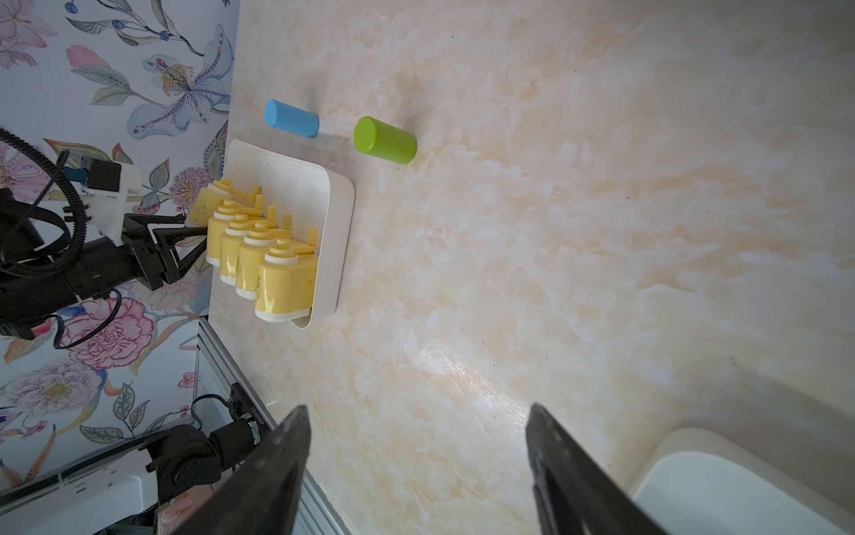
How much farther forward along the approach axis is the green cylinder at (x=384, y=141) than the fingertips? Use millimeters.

214 mm.

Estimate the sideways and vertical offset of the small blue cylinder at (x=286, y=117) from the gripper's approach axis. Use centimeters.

16.0 cm to the left / 6.7 cm up.

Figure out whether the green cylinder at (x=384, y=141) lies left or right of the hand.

Left.

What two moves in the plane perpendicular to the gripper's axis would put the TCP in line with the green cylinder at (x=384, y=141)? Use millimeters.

32 mm to the left / 55 mm up.

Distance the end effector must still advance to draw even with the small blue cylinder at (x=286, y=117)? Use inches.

12.8 in.

